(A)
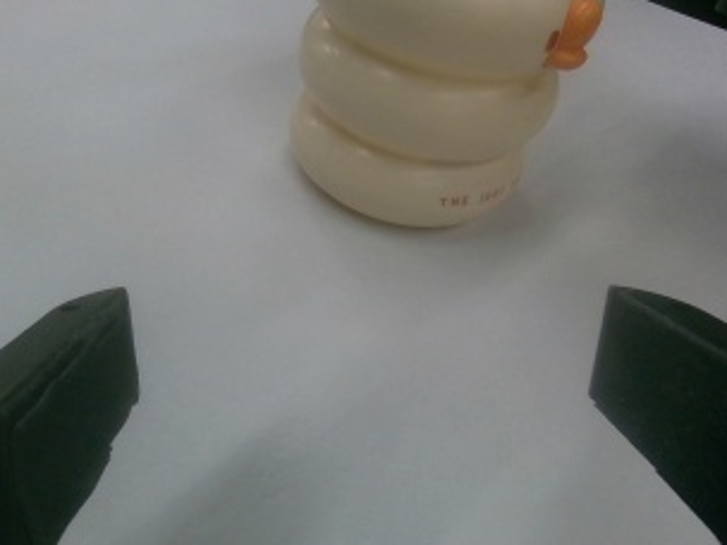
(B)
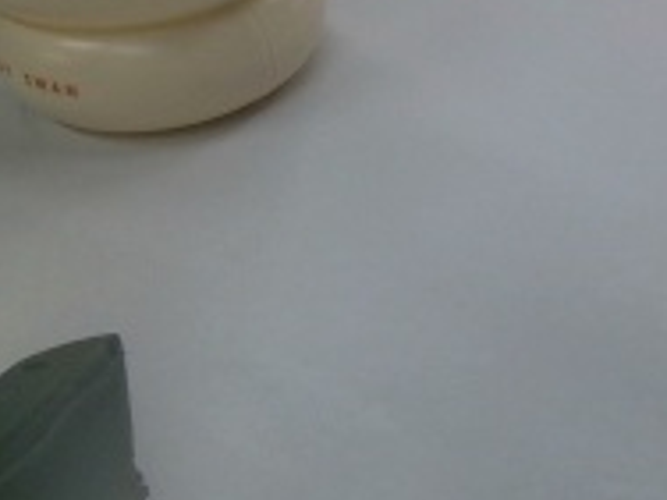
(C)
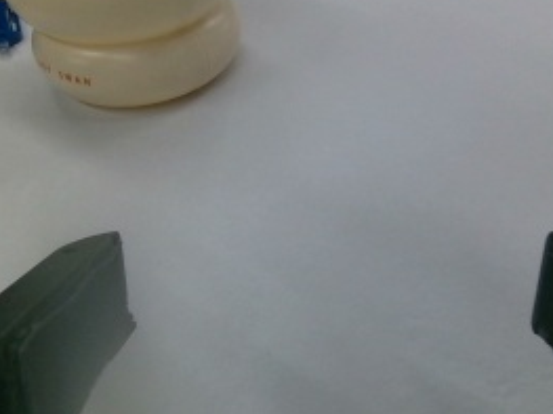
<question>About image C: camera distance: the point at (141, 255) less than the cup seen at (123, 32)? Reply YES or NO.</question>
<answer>YES</answer>
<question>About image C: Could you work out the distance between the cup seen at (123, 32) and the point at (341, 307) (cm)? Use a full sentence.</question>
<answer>The point at (341, 307) lies at a distance from the cup seen at (123, 32) of about 14 cm.</answer>
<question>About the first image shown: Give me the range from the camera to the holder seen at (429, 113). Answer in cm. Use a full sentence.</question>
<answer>The estimated depth of the holder seen at (429, 113) from the camera is 17 cm.</answer>
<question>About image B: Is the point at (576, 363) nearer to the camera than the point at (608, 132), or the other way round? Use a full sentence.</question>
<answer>Measured from the camera, the closer of the point at (608, 132) and the point at (576, 363) is the point at (576, 363).</answer>
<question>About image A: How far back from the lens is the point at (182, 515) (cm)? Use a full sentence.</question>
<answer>Seen from the camera, the point at (182, 515) lies at a depth of 12 cm.</answer>
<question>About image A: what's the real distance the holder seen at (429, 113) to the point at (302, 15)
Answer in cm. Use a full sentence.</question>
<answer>Measured in 3D, the distance from the holder seen at (429, 113) to the point at (302, 15) is 23 cm.</answer>
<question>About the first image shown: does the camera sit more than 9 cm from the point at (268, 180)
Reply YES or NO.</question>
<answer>YES</answer>
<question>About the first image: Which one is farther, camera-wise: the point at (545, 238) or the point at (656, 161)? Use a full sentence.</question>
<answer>Of the pair the point at (545, 238) and the point at (656, 161), the one farther out is the point at (656, 161).</answer>
